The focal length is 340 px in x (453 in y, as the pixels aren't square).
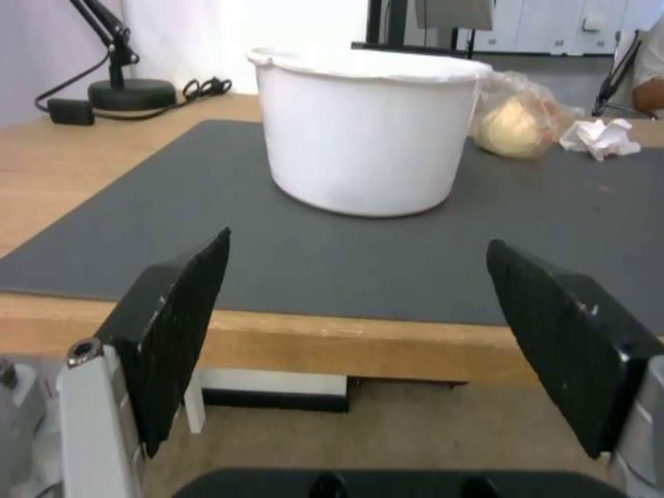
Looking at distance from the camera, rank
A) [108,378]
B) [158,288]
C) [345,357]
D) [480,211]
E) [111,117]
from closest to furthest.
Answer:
[108,378]
[158,288]
[345,357]
[480,211]
[111,117]

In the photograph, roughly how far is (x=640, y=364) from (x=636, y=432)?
0.011 metres

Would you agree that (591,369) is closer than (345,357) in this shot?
Yes

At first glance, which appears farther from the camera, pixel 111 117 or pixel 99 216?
pixel 111 117

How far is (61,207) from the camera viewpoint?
272mm

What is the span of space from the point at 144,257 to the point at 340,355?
0.457ft

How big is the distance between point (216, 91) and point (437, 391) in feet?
3.365

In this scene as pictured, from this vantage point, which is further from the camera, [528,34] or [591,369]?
[528,34]

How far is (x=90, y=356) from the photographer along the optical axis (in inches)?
2.82

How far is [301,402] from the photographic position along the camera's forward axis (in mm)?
1123

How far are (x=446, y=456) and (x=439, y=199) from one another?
93.1 cm

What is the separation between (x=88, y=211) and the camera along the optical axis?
0.264 metres

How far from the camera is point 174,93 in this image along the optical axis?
0.619m

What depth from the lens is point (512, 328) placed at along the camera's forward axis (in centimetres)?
11.3

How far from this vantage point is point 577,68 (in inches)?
110.97

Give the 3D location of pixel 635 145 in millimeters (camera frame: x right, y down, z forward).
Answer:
(448, -117, 489)

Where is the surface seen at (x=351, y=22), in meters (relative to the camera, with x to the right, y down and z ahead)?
(0.044, -0.377, 0.734)

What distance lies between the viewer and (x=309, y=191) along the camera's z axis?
0.281 metres

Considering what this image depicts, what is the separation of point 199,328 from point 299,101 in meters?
0.179

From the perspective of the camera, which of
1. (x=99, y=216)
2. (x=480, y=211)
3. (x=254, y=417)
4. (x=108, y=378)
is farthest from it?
(x=254, y=417)

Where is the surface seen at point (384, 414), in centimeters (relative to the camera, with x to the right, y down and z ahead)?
(18.1, 41.0, 112.8)

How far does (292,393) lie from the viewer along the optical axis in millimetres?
1121

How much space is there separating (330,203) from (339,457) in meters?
0.888
